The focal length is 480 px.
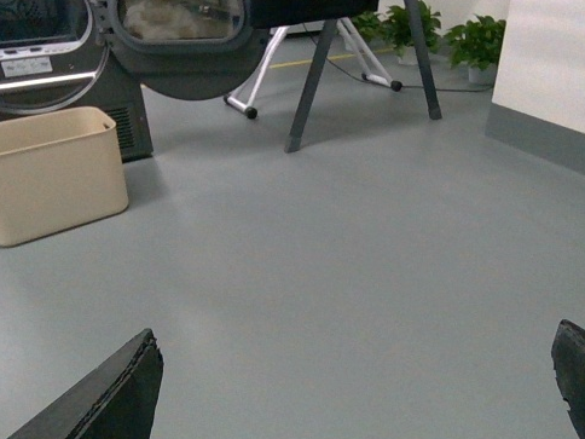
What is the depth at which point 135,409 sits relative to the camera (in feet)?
0.29

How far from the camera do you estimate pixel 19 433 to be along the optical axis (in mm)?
69

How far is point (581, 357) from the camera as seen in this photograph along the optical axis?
0.288 ft

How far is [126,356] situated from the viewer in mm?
89

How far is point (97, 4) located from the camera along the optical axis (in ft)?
4.41

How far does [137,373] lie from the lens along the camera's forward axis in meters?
0.09

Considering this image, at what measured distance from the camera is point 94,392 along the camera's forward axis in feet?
0.26

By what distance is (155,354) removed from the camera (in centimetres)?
9.9

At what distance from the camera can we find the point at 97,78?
4.718 ft
